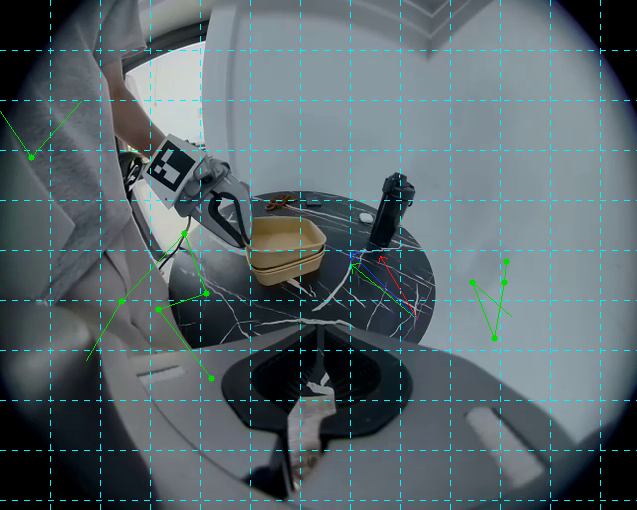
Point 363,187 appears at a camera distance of 803 mm.
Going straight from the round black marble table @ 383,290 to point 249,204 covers 323 mm.
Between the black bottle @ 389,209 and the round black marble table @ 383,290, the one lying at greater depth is the black bottle.
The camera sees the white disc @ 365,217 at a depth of 557 mm.
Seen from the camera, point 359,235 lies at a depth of 486 mm.
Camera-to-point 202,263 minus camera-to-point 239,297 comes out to 51 mm.
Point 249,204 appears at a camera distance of 221 mm.
